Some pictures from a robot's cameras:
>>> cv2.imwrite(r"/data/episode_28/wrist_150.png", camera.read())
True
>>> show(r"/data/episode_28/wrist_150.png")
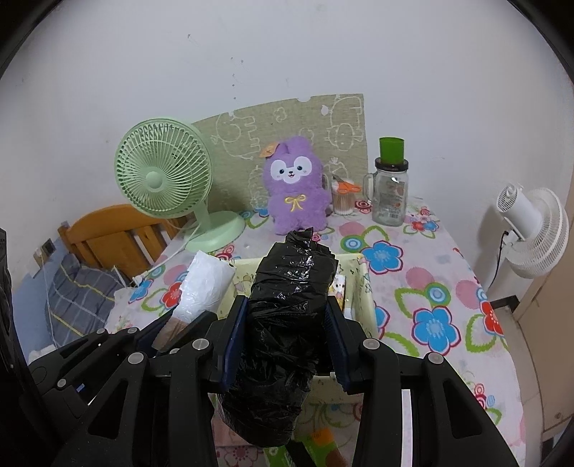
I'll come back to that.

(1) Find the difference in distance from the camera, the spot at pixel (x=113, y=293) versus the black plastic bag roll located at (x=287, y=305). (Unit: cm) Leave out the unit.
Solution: 62.8
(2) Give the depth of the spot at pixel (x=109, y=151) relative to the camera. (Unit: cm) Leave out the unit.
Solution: 53.1
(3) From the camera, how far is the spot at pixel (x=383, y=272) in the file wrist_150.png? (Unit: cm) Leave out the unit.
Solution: 35.3
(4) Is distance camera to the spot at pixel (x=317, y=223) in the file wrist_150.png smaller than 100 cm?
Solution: yes
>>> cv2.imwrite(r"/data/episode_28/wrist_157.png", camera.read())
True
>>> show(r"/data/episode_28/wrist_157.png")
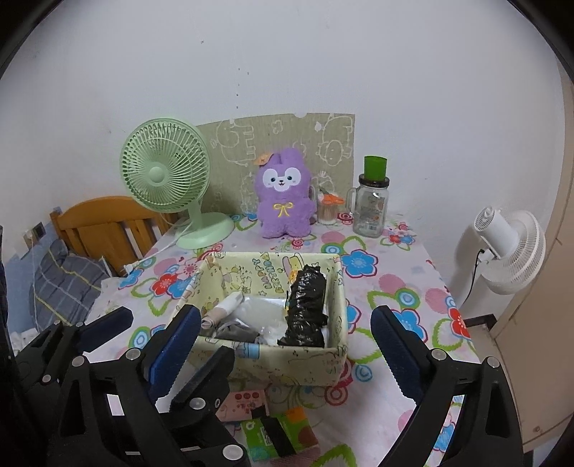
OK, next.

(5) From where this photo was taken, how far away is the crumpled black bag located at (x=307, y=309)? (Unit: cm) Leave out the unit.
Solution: 25.0
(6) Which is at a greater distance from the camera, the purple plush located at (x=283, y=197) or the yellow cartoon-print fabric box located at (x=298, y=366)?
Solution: purple plush
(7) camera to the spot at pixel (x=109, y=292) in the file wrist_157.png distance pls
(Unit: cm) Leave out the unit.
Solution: 51.1
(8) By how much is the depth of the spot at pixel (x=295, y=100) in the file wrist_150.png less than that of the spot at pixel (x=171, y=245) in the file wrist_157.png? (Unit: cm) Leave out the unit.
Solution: 10.5
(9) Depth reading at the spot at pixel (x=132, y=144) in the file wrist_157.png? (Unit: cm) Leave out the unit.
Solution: 33.8
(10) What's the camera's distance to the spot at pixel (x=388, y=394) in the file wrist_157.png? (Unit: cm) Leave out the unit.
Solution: 21.1
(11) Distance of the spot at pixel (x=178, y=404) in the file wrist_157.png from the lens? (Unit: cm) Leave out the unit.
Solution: 6.5
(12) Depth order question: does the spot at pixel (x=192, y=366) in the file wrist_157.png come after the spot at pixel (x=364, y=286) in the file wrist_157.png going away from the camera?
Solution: no
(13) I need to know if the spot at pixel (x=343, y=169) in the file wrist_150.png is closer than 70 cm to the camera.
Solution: yes
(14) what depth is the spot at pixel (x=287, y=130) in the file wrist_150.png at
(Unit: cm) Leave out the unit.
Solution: 48.7
